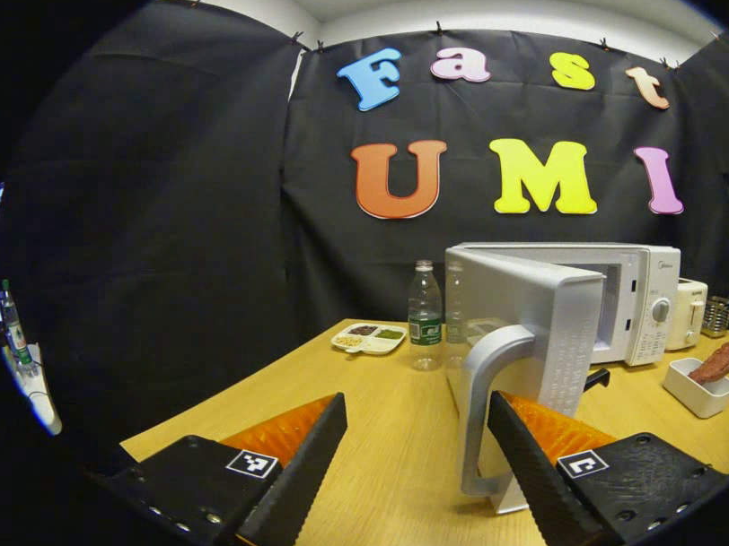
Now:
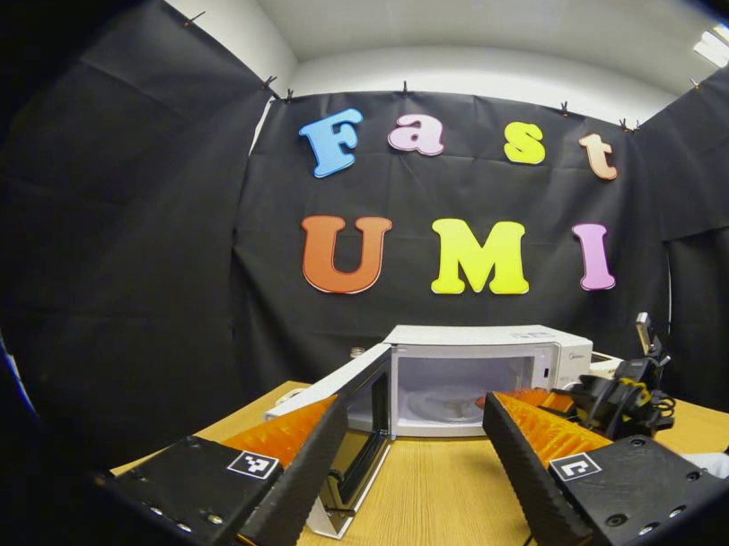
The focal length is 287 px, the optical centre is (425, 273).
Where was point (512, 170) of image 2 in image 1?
[564, 95]
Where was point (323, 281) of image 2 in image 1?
[379, 208]
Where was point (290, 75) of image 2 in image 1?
[316, 32]
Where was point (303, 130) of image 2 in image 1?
[340, 72]
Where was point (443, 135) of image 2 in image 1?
[488, 64]
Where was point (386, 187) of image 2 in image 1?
[436, 113]
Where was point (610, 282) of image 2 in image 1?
[678, 207]
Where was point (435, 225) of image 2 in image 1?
[493, 145]
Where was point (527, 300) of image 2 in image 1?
[596, 221]
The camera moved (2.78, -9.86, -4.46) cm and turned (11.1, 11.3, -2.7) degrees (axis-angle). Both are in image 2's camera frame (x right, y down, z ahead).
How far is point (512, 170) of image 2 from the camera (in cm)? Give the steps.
Same point in image 1: (564, 95)
Lens distortion: too large to triangulate
Estimated depth ≈ 102.8 cm
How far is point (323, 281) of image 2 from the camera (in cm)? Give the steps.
Same point in image 1: (379, 208)
Lens distortion: too large to triangulate
Estimated depth ≈ 89.7 cm
